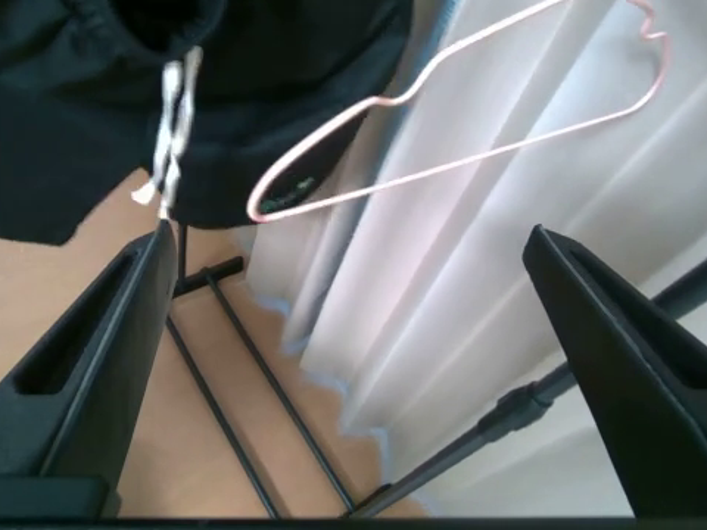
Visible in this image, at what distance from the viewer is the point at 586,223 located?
0.610 meters

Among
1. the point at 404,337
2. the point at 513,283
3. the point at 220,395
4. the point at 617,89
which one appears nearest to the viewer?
the point at 617,89

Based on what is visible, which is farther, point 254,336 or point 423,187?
point 254,336

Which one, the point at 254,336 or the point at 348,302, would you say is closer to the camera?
the point at 348,302

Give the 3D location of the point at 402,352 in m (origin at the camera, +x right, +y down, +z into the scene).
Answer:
(0.096, 0.176, 0.968)

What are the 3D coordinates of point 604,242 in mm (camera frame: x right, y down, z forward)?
(302, -28, 597)

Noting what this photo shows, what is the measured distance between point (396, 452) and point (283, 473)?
28.3 cm

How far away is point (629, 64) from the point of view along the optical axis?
51.4 cm

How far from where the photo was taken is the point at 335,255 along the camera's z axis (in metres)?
1.028

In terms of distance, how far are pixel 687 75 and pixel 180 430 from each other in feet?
3.691

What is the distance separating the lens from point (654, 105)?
0.509 meters

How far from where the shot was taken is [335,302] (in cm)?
105.7

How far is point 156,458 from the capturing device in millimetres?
1051

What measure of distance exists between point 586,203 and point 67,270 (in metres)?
1.256

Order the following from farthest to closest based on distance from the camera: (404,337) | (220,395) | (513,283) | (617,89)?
(220,395)
(404,337)
(513,283)
(617,89)

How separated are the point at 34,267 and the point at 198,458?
0.688 meters

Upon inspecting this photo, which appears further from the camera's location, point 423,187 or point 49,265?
point 49,265

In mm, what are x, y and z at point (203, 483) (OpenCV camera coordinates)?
(-342, 498, 1050)

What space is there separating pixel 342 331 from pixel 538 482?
49.8 centimetres

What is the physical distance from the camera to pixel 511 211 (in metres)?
0.667

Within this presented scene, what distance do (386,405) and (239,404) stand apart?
0.371 metres

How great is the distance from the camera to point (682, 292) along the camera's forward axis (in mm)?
406

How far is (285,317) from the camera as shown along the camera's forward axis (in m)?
1.386
